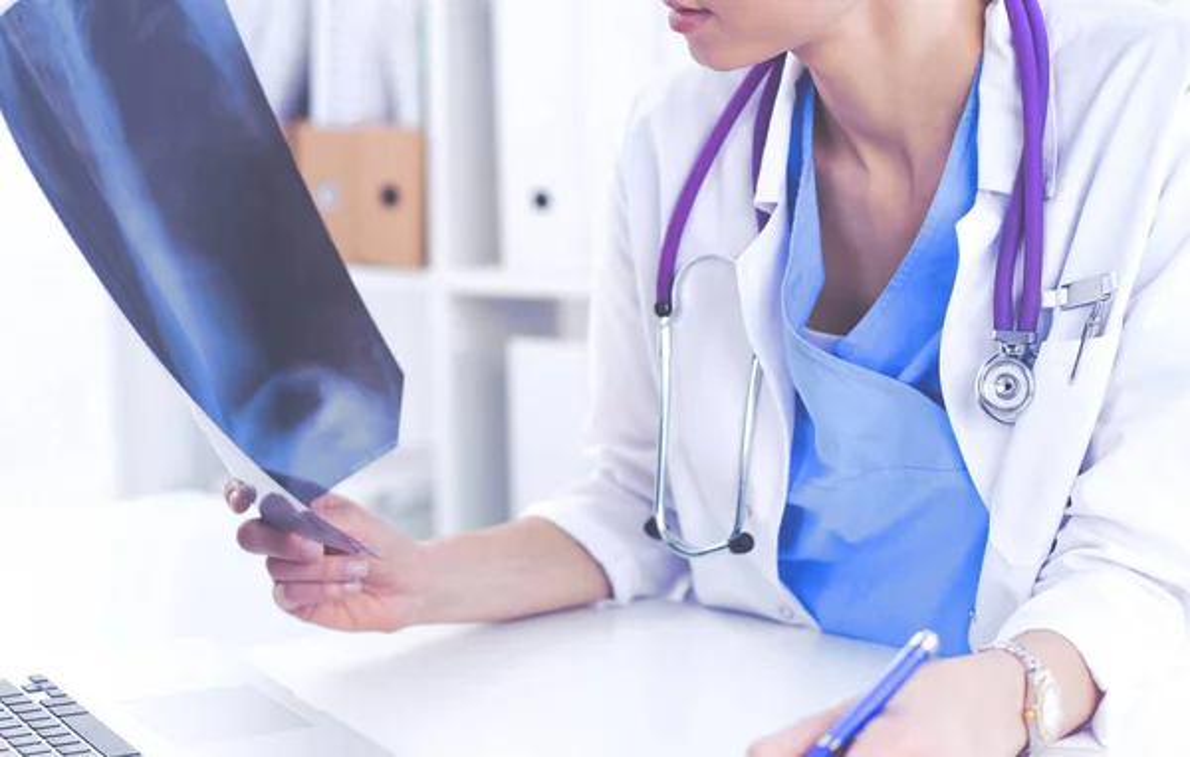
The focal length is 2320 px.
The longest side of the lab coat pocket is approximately 0.15 metres.
